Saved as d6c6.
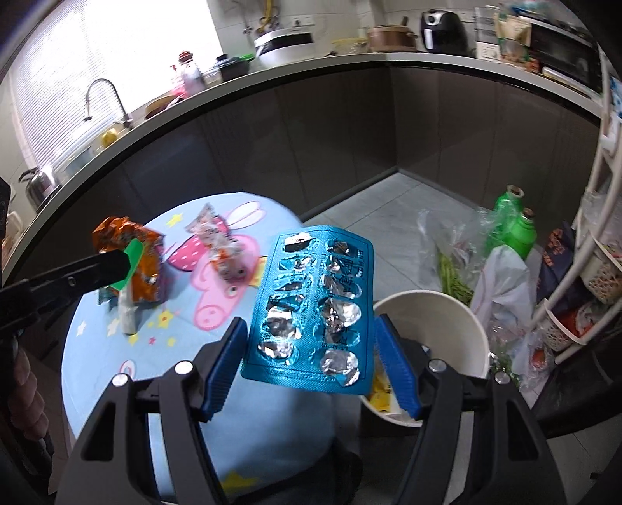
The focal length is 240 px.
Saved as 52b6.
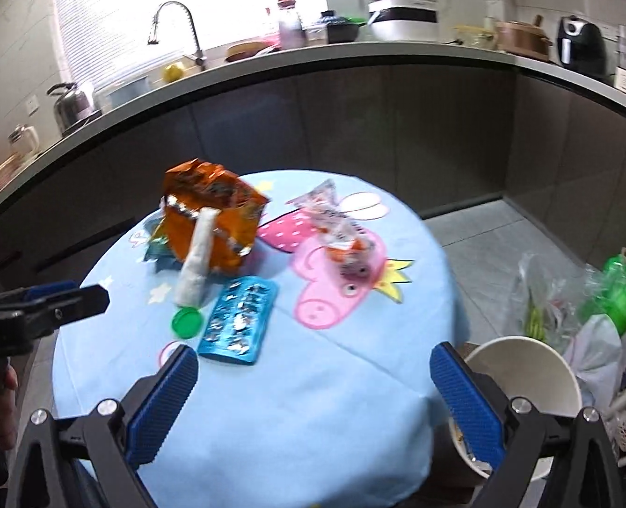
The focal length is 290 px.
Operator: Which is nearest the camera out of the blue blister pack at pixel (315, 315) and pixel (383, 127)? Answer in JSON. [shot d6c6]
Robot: {"estimate": "blue blister pack at pixel (315, 315)"}
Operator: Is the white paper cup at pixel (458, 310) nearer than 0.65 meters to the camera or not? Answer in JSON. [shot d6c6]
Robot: {"estimate": true}
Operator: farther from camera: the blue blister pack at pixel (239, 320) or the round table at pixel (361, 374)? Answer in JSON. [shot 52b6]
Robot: {"estimate": "blue blister pack"}
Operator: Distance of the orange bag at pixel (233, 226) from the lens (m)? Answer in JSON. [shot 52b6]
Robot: {"estimate_m": 0.314}
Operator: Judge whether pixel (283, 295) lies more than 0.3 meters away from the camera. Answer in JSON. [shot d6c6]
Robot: {"estimate": false}
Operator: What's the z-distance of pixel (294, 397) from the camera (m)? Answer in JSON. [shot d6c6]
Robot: {"estimate_m": 0.187}
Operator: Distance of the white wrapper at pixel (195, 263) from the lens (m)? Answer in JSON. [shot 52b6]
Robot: {"estimate_m": 0.301}
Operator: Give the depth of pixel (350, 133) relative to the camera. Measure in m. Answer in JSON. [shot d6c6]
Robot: {"estimate_m": 1.095}
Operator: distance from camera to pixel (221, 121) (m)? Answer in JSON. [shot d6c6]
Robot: {"estimate_m": 0.760}
